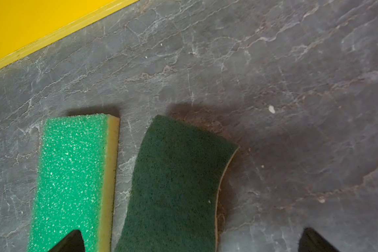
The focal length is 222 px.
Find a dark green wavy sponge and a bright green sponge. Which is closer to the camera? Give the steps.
Dark green wavy sponge: at (172, 206), depth ≈ 14.9 cm
Bright green sponge: at (75, 186), depth ≈ 18.3 cm
Comparison: 14.9 < 18.3
Closer to the camera: dark green wavy sponge
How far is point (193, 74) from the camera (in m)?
0.19
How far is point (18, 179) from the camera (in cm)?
23.2
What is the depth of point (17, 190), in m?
0.23
